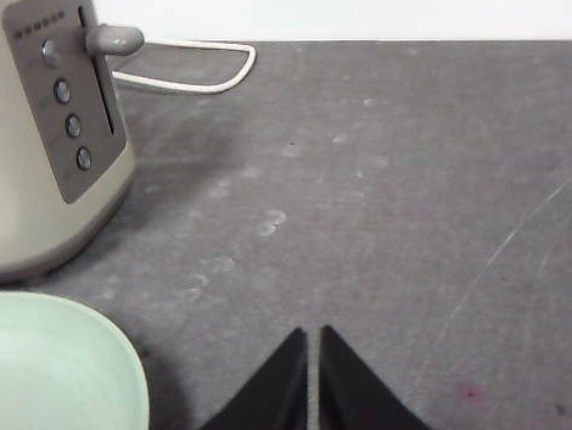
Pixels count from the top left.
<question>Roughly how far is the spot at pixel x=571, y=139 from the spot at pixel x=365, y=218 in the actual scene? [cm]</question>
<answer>~20.5 cm.</answer>
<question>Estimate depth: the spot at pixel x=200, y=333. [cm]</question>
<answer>~29.3 cm.</answer>
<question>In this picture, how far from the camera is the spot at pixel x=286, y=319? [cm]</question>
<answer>~29.5 cm.</answer>
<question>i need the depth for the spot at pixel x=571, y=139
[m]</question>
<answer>~0.443 m.</answer>
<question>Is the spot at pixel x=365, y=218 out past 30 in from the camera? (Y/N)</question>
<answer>N.</answer>
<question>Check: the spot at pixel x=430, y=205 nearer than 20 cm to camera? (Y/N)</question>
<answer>N.</answer>
